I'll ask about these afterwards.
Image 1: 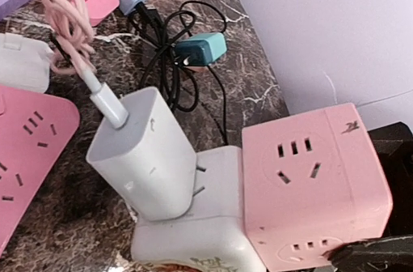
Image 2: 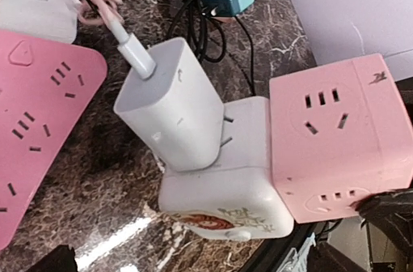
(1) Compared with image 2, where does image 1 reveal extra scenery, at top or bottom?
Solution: top
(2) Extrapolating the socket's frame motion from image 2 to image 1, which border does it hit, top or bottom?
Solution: bottom
